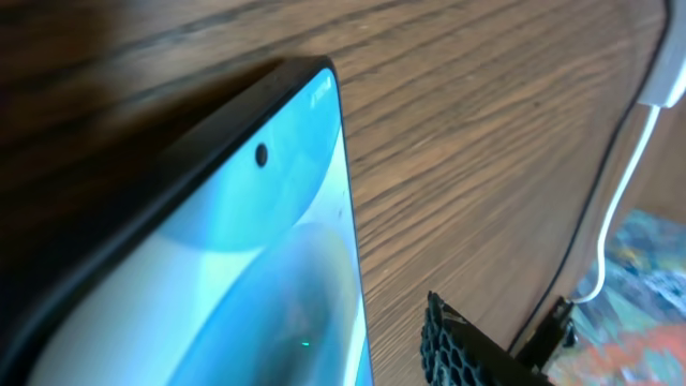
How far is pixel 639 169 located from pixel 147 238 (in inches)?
28.18

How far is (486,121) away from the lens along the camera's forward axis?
147mm

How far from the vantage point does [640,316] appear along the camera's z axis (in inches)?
33.56

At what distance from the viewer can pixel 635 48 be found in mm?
261

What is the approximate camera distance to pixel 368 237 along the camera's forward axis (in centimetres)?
12.2

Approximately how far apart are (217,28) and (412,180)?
0.08 meters

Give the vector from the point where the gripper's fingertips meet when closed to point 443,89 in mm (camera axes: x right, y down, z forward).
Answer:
(35, -69, 23)

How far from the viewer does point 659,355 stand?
858 millimetres

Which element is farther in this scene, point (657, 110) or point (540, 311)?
point (540, 311)

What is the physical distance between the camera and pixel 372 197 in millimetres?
114

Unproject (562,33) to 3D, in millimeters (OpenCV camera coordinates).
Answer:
(105, -77, 165)

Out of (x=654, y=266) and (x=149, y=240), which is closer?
(x=149, y=240)

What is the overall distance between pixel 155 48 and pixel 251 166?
0.03 meters

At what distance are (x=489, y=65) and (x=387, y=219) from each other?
71mm

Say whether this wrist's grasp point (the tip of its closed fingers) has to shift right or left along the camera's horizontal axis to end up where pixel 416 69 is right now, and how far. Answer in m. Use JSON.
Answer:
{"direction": "right", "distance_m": 0.023}

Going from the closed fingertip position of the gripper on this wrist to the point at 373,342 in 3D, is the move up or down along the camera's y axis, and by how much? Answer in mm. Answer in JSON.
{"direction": "down", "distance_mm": 32}

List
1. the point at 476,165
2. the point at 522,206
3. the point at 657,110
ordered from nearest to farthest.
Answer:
the point at 476,165 → the point at 522,206 → the point at 657,110

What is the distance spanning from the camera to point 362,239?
0.12m

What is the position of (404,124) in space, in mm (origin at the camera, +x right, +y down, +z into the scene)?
(19, -22, 111)

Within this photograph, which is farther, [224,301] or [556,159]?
[556,159]

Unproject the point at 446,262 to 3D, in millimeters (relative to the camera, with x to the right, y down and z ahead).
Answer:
(51, 34, 175)

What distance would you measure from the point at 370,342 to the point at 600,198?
0.39 meters

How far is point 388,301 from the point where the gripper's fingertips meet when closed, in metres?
0.06

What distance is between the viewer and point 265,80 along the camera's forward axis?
7.2cm

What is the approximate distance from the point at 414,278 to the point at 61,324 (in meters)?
0.14

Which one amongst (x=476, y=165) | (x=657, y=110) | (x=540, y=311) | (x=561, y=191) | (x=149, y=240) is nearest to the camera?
(x=149, y=240)

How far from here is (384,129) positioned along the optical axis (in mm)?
106
